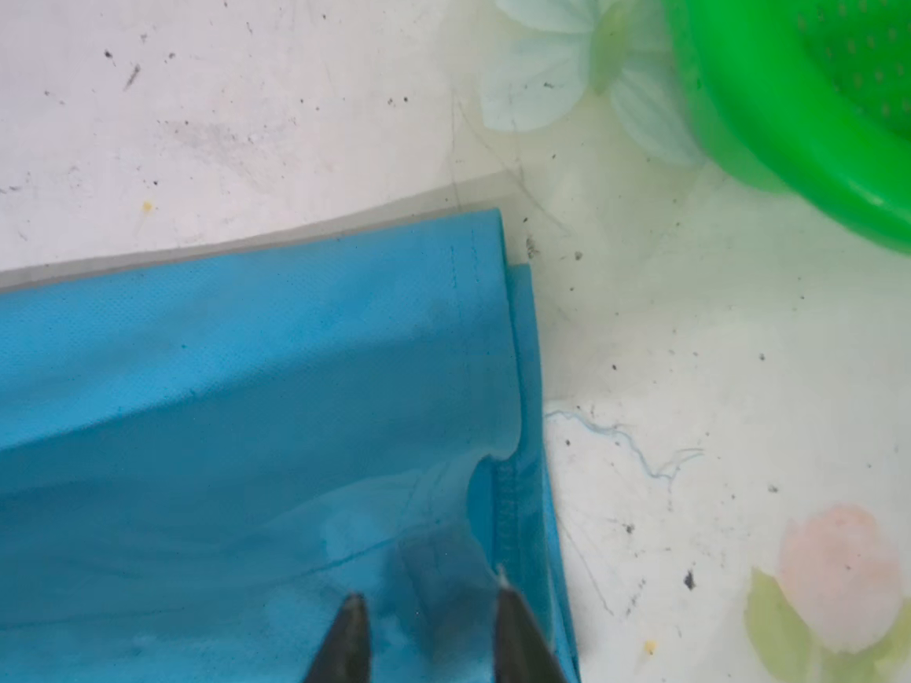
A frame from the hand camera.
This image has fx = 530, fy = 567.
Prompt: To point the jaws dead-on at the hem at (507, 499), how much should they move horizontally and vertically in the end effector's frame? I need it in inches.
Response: Shift 1.1 inches right and 2.0 inches down.

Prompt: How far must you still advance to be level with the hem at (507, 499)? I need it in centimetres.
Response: About 7.8 centimetres, forward only.

